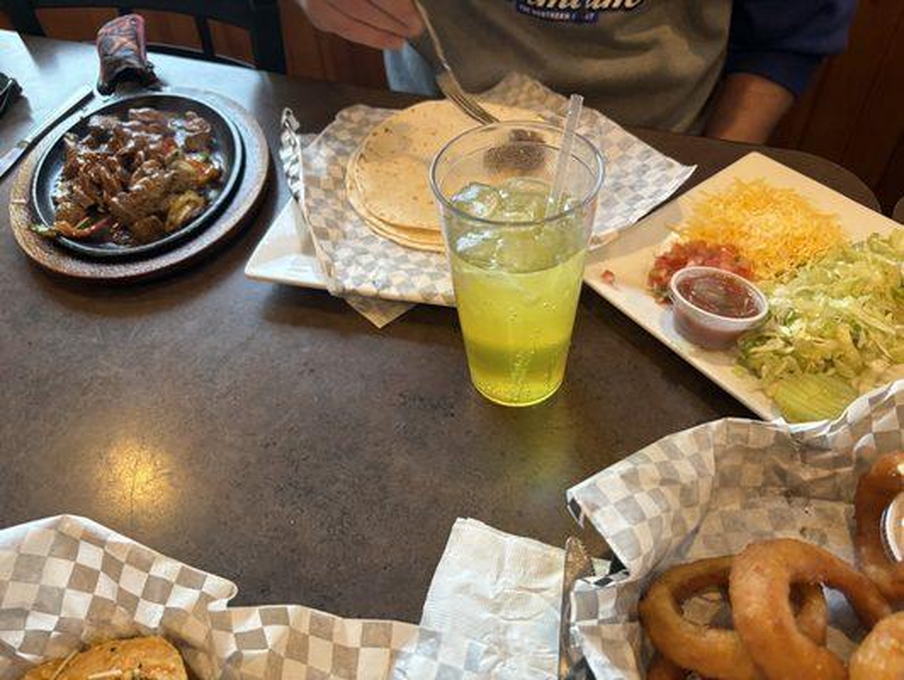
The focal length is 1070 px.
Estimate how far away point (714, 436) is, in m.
0.613
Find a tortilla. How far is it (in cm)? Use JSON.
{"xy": [410, 162], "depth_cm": 84.3}
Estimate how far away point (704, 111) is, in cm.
98.2
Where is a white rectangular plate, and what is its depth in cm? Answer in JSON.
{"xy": [656, 235], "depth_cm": 78.3}
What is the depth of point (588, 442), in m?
0.667
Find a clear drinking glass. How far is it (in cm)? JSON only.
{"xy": [515, 252], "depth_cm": 61.4}
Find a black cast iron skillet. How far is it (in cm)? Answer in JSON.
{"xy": [119, 107], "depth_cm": 90.6}
